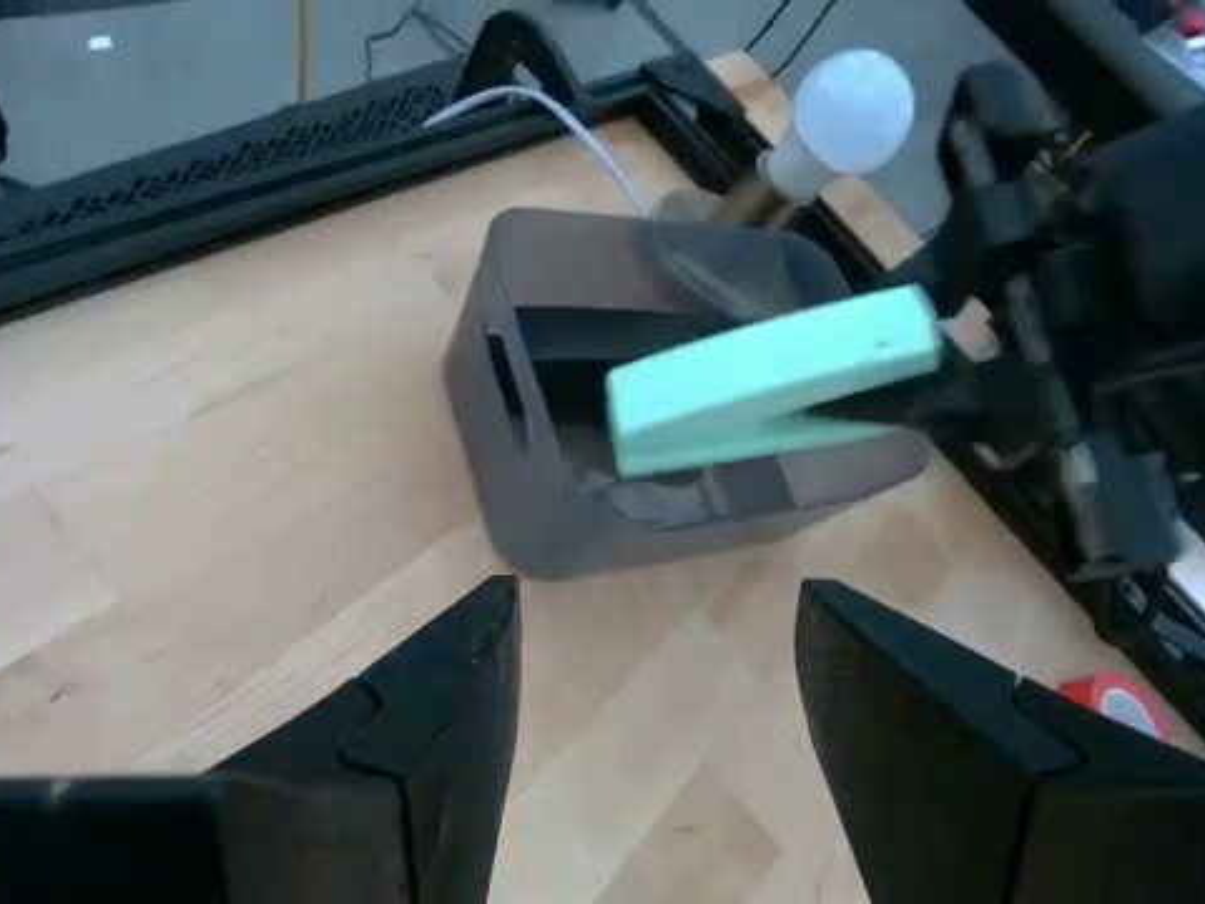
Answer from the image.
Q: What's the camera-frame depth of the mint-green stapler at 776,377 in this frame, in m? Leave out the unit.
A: 0.281
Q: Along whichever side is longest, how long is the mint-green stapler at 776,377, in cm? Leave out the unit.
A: 11.6
